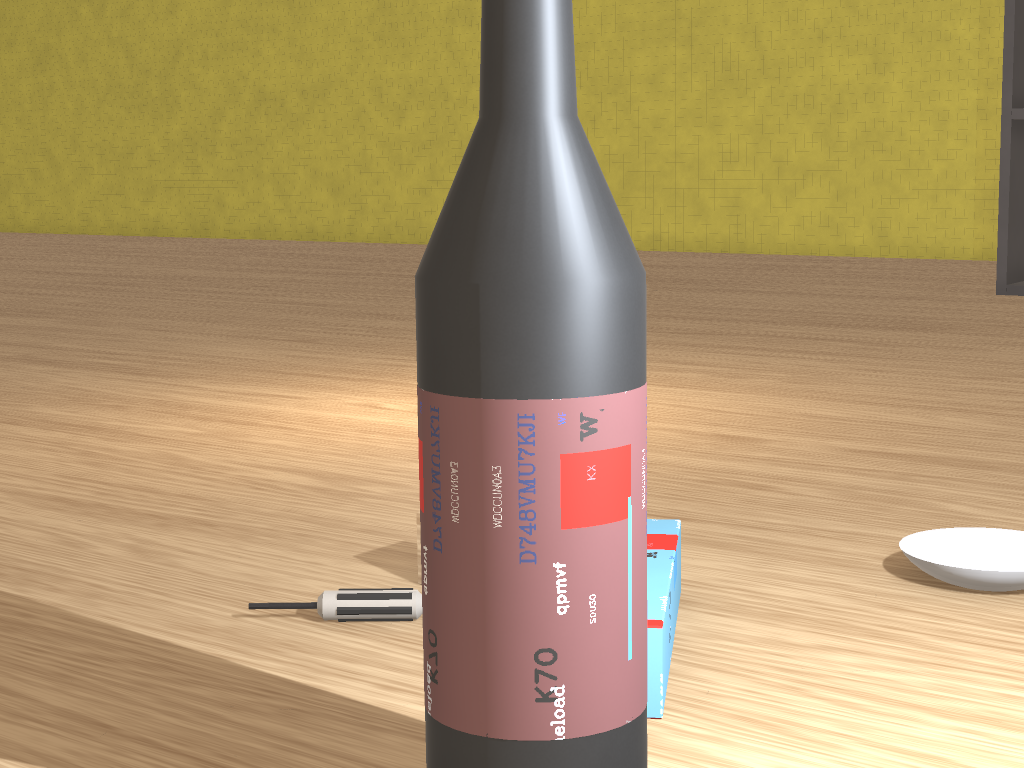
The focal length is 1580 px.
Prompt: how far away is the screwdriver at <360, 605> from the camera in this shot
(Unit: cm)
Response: 76 centimetres

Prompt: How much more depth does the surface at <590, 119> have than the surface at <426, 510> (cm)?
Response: 309 centimetres

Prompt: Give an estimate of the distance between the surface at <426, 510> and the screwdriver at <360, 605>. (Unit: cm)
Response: 26 centimetres

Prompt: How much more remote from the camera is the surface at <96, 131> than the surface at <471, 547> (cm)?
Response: 412 centimetres

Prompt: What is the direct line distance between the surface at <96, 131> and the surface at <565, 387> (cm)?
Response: 437 centimetres

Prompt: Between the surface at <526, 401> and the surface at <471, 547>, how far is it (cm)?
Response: 5 centimetres

